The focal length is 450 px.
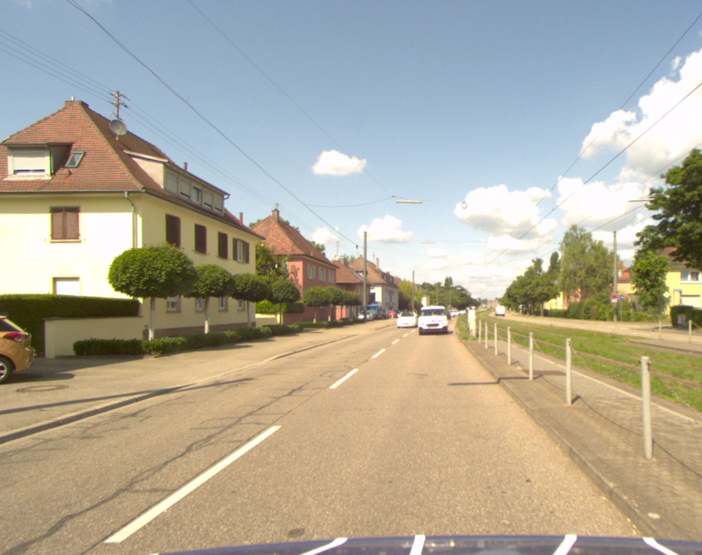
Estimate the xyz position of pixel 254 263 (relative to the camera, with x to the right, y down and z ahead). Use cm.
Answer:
(-626, -84, 3259)

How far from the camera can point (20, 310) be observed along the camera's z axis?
16686mm

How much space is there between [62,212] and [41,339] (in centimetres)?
715

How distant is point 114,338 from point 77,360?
2.96 m

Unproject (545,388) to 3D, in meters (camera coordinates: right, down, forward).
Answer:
(3.84, 2.16, 8.06)

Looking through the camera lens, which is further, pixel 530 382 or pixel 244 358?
pixel 244 358

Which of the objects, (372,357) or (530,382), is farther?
(372,357)

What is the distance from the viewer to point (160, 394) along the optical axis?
9944 mm

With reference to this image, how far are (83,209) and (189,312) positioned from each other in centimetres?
634

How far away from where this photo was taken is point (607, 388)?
8.80 meters

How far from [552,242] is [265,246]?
3228 cm

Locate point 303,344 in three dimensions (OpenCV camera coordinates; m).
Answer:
(-2.03, 3.27, 21.62)

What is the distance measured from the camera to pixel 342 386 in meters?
10.1

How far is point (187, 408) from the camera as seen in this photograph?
8.62 metres

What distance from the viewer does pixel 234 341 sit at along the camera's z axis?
2128cm

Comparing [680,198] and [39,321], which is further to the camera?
[680,198]

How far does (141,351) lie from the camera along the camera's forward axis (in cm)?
1608

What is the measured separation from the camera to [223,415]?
7811 mm

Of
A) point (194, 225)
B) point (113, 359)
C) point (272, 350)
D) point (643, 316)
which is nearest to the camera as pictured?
point (113, 359)

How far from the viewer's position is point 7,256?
2229 cm

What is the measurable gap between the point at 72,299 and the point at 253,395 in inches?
439

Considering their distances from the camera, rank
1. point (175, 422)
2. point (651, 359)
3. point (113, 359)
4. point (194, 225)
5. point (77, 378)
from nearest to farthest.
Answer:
point (175, 422), point (77, 378), point (651, 359), point (113, 359), point (194, 225)

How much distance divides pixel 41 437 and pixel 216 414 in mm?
2281
